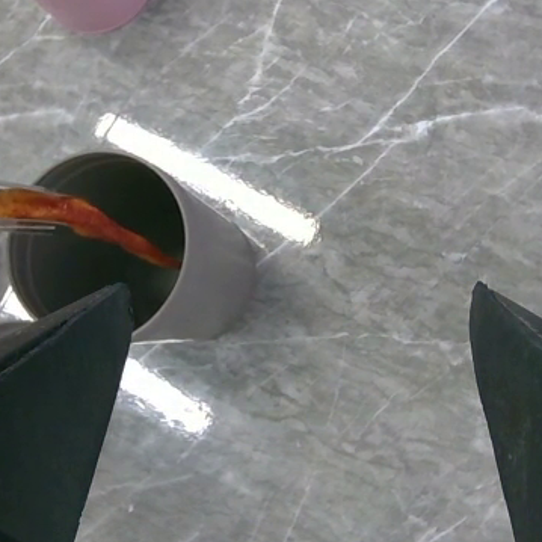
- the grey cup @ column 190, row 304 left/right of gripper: left
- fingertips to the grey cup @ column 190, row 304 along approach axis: 10.0 centimeters
